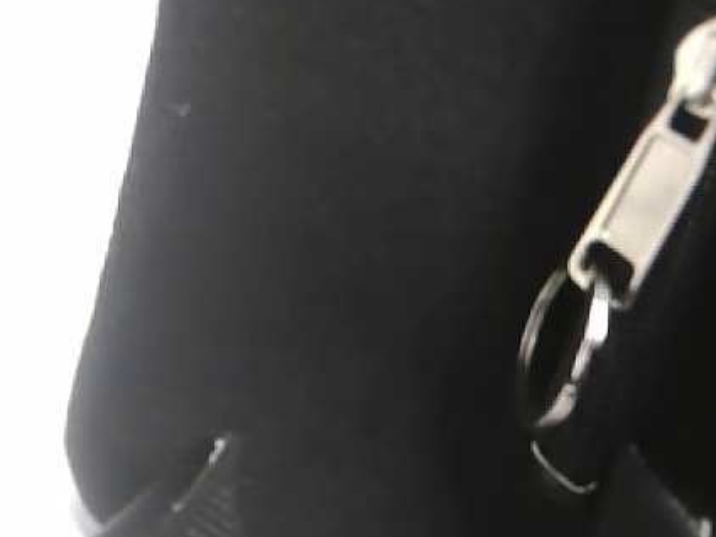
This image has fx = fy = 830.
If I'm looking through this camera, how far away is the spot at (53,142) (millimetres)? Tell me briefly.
Relative to the camera, the spot at (53,142) sits at a depth of 240 mm.
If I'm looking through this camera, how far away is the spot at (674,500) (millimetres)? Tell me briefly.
Relative to the camera, the spot at (674,500) sits at a depth of 94 mm.
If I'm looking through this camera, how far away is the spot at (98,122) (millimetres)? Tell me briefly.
Relative to the camera, the spot at (98,122) sits at a depth of 252 mm.
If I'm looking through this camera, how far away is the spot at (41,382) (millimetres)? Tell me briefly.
Relative to the camera, the spot at (41,382) sits at a depth of 172 mm.
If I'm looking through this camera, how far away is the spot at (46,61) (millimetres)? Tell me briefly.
Relative to the camera, the spot at (46,61) sits at a depth of 264 mm.
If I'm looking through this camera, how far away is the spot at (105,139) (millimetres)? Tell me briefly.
Relative to the camera, the spot at (105,139) sits at a depth of 246 mm.
